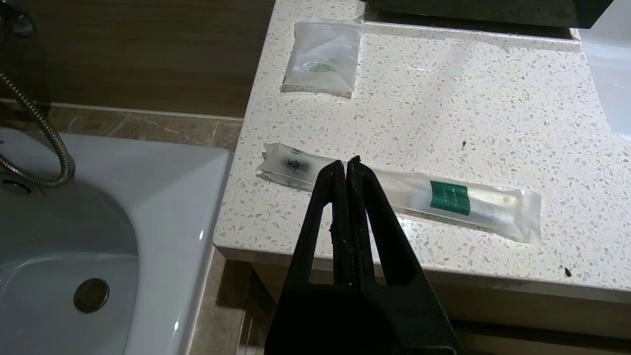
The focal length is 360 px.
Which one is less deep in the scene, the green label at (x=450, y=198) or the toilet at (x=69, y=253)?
the green label
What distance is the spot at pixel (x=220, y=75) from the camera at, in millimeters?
545 millimeters
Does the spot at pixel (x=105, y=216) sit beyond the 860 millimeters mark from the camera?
nope
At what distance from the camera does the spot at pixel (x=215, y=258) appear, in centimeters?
51.2 centimeters
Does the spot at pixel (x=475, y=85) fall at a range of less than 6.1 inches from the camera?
nope
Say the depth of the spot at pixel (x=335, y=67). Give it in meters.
0.322 meters
